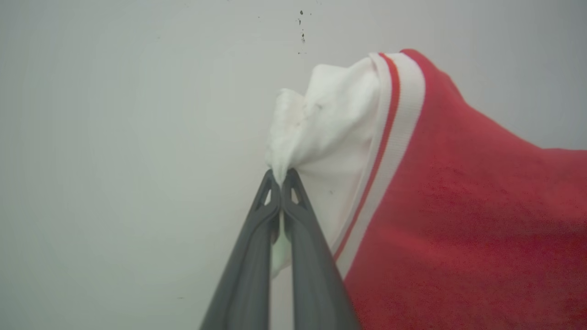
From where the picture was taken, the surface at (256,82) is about 25.9 centimeters away.
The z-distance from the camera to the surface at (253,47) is 25.4 centimeters.
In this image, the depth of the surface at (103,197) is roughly 29.7 centimeters.
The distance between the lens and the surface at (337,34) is 25.9 centimeters.
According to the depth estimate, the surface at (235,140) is 28.0 centimeters from the camera.
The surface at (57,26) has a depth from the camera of 22.3 centimeters.
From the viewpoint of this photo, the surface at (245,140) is 28.0 centimeters away.
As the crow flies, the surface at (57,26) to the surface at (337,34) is 30.7 centimeters.
